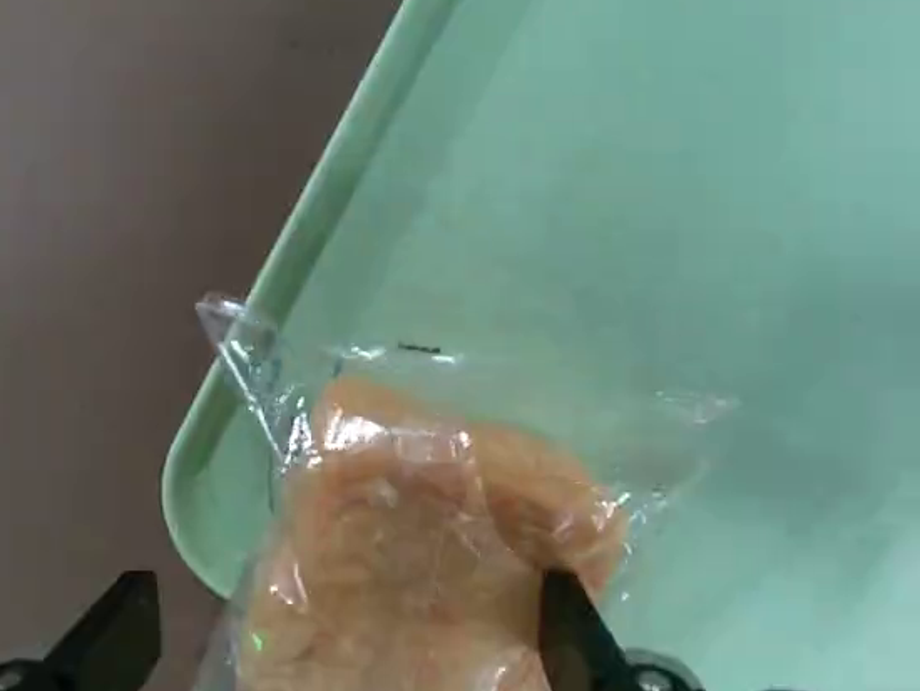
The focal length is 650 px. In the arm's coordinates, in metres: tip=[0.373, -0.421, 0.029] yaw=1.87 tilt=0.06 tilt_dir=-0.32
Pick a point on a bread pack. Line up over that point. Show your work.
Bread pack: pixel (419, 589)
Going straight down, the gripper lands at: (353, 582)
Offset right in the picture ≈ 0.016 m
Offset up in the picture ≈ 0.004 m
Picture right, in the arm's axes = (cos(yaw), sin(yaw)) = (cos(1.87), sin(1.87)) = (-0.295, 0.956)
Picture up, in the arm's axes = (-sin(yaw), cos(yaw)) = (-0.956, -0.295)
Move = offset right × picture right + offset up × picture up = 0.016 × (-0.295, 0.956) + 0.004 × (-0.956, -0.295) = (-0.009, 0.014) m
Target = tip + move = (0.373, -0.421) + (-0.009, 0.014) = (0.364, -0.407) m
Distance to move = √((-0.009)² + 0.014²) = 0.017 m
Lined up to begin with (within 0.02 m)? 0.017 < 0.02, so yes
